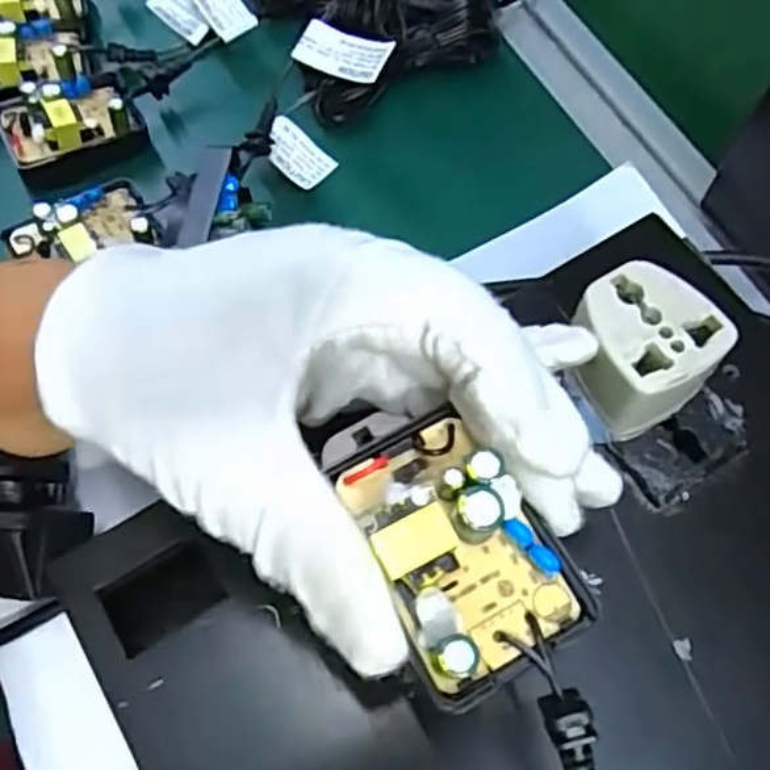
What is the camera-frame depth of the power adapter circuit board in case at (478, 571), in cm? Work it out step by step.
Edges: (366, 444), (525, 670)
Physical size across the line of sight ≈ 5.8 cm
Size in pixels = sqrt((525 - 366)^2 + (670 - 444)^2) = 276 px
Focal length ≈ 790 px
Depth = focal length * physical size / size in pixels = 790 * 5.8 / 276 = 16.6 cm
